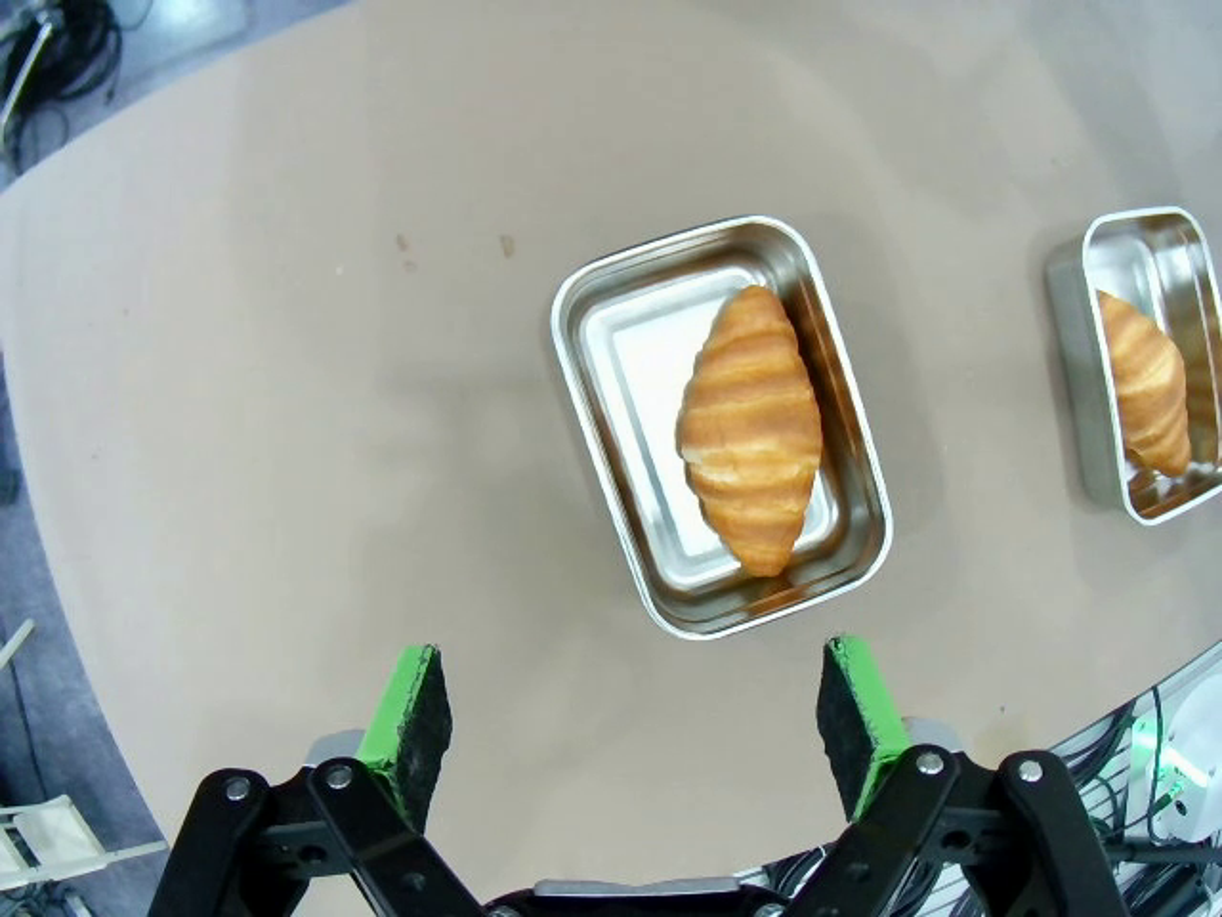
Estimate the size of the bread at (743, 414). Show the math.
Physical size ≈ 12.5 cm
Edges: (715, 322), (788, 557)
Size in the image = √((788 − 715)² + (557 − 322)²) = 246 px
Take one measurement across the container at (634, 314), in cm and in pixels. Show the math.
Physical size ≈ 19.2 cm
Edges: (663, 239), (788, 615)
Size in the image = √((788 − 663)² + (615 − 239)²) = 396 px
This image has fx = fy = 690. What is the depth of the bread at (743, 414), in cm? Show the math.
Distance from the camera = focal length × physical size / size in the image = 690 × 12.5 / 246 = 35.1 cm
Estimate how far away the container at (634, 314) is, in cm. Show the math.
Distance from the camera = focal length × physical size / size in the image = 690 × 19.2 / 396 = 33.5 cm
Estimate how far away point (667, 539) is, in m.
0.369
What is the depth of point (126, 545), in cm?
36.4
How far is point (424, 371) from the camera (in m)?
0.358
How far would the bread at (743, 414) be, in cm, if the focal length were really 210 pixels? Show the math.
Distance from the camera = focal length × physical size / size in the image = 210 × 12.5 / 246 = 10.7 cm
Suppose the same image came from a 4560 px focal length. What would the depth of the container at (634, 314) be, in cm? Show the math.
Distance from the camera = focal length × physical size / size in the image = 4560 × 19.2 / 396 = 221.1 cm
